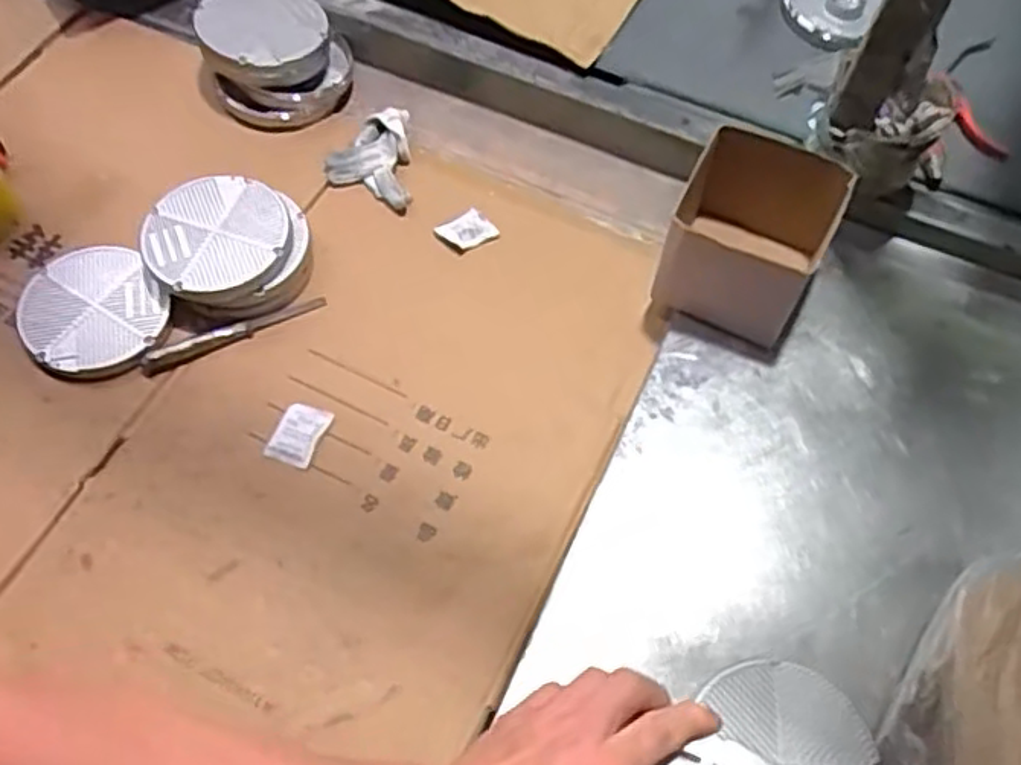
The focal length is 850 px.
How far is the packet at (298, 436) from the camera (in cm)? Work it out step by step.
Opposite edges: (313, 406), (283, 463)
Actual size across the line of sight ≈ 5.8 cm
Size in pixels = sqrt((313 - 283)^2 + (463 - 406)^2) = 64 px
Depth = focal length * actual size / size in pixels = 850 * 5.8 / 64 = 77.0 cm
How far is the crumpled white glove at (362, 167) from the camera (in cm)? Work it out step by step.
Opposite edges: (398, 108), (398, 214)
Actual size across the line of sight ≈ 11.4 cm
Size in pixels = 214 - 108 = 106 px
Depth = focal length * actual size / size in pixels = 850 * 11.4 / 106 = 91.4 cm
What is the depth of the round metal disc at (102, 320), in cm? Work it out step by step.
Opposite edges: (15, 310), (171, 310)
Actual size across the line of sight ≈ 14.9 cm
Size in pixels = 171 - 15 = 156 px
Depth = focal length * actual size / size in pixels = 850 * 14.9 / 156 = 81.2 cm
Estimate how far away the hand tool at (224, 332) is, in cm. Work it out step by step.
Opposite edges: (143, 364), (326, 300)
Actual size across the line of sight ≈ 18.6 cm
Size in pixels = sqrt((326 - 143)^2 + (364 - 300)^2) = 194 px
Depth = focal length * actual size / size in pixels = 850 * 18.6 / 194 = 81.5 cm
